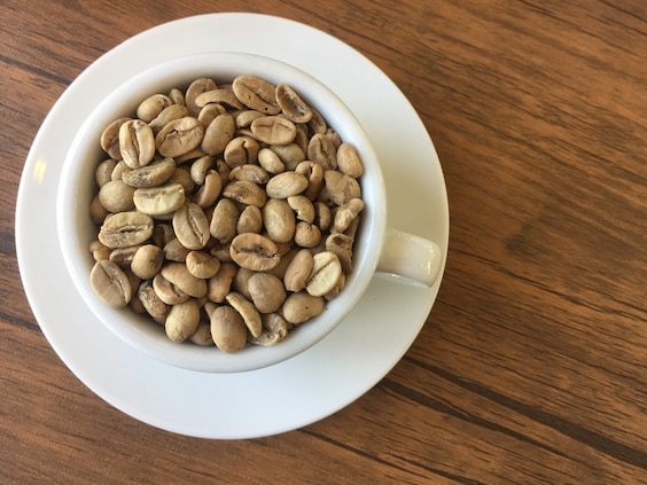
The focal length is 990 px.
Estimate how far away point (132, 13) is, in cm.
27.7
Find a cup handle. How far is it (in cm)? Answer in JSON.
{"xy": [410, 257], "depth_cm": 23.3}
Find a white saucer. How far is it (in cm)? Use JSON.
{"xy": [304, 372], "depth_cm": 25.4}
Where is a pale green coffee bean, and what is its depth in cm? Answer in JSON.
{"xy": [125, 229], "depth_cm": 22.1}
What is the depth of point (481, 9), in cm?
28.8
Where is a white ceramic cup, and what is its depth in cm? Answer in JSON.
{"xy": [367, 242], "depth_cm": 22.9}
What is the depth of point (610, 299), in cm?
28.0
